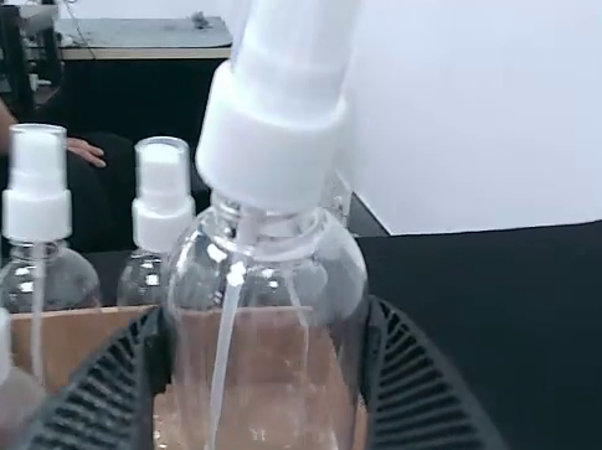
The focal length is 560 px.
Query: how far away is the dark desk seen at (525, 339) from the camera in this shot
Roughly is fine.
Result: 33 centimeters.
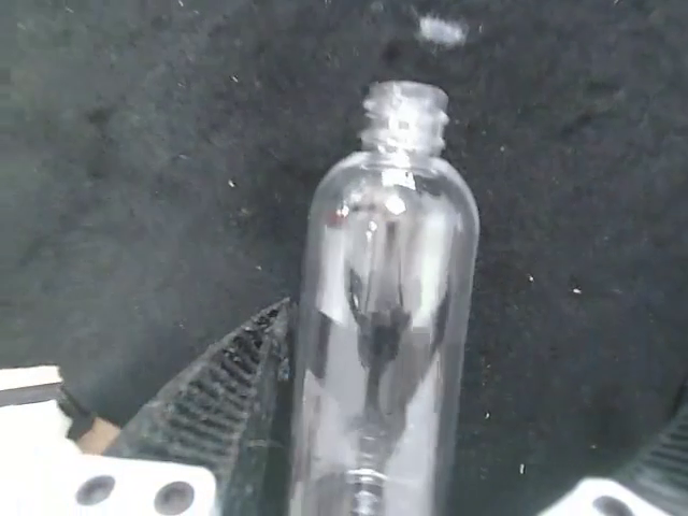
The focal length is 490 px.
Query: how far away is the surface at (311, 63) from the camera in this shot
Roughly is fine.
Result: 15 centimeters.
